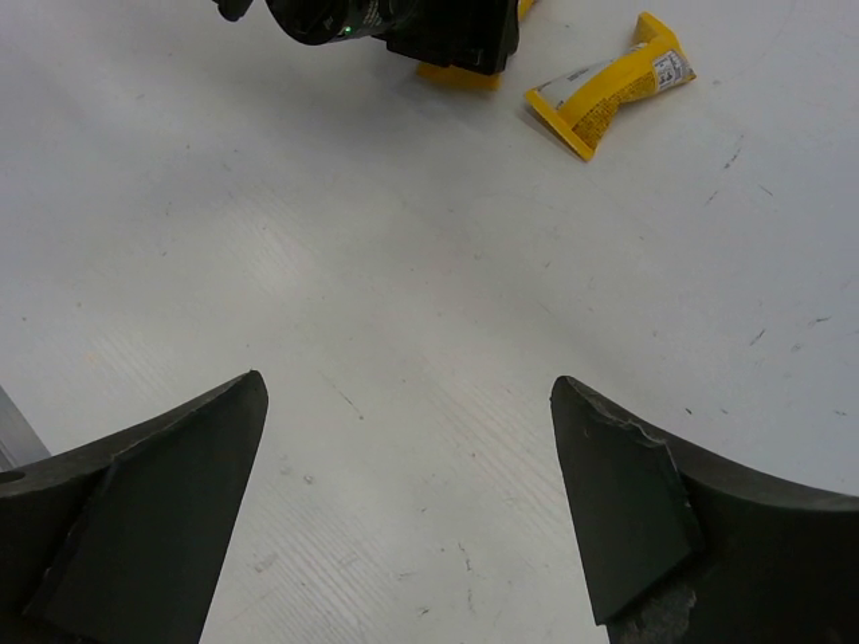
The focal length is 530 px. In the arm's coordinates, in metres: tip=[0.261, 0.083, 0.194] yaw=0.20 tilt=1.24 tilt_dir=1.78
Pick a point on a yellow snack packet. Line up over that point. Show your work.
Yellow snack packet: at (580, 101)
Spot straight below the gripper: (425, 460)
Gap right in the picture ~ 0.106 m
Gap up in the picture ~ 0.243 m
Picture right, in the arm's axes = (cos(yaw), sin(yaw)) = (cos(0.20), sin(0.20)) = (0.980, 0.199)
Picture up, in the arm's axes = (-sin(yaw), cos(yaw)) = (-0.199, 0.980)
Move = gap right * picture right + gap up * picture up = 0.106 * (0.980, 0.199) + 0.243 * (-0.199, 0.980) = (0.056, 0.259) m
Goal = tip + move = (0.261, 0.083) + (0.056, 0.259) = (0.317, 0.342) m
Length of the move = sqrt(0.056**2 + 0.259**2) = 0.265 m
Lined up before moving (within 0.02 m)? 0.265 >= 0.02, so no
